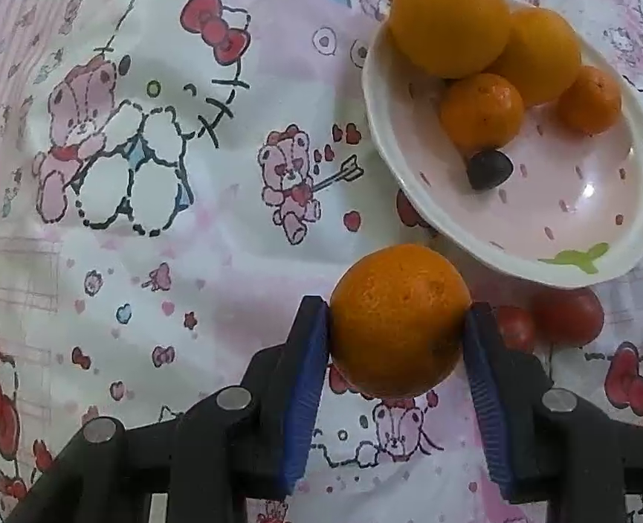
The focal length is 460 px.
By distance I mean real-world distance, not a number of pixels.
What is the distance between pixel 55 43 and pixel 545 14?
0.279m

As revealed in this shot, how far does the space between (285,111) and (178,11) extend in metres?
0.079

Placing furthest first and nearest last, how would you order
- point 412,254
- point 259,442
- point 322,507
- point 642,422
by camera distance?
point 642,422 → point 322,507 → point 412,254 → point 259,442

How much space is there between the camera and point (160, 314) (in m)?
0.179

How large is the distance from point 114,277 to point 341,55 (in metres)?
0.154

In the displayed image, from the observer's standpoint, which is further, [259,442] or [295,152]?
[295,152]

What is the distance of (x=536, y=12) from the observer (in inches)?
8.22

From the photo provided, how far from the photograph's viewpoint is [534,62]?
0.682 ft

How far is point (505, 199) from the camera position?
0.231 meters

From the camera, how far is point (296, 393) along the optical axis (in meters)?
0.088

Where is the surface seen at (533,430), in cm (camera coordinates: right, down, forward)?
(3.5, 3.0, 6.9)

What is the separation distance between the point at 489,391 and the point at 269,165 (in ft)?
0.489

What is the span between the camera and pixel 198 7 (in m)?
0.203

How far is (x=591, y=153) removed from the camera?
0.250 meters

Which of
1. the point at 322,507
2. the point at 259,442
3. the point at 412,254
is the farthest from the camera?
the point at 322,507

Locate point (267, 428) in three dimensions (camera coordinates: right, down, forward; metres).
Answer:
(-0.011, 0.031, 0.080)

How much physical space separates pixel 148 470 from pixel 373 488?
13.4cm

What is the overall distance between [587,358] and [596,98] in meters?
0.153

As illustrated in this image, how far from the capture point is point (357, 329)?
115mm

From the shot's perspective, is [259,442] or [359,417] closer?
[259,442]

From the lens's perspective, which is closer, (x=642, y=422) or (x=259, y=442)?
(x=259, y=442)

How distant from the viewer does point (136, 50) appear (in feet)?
0.630

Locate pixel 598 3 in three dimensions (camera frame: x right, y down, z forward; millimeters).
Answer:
(219, -205, 276)
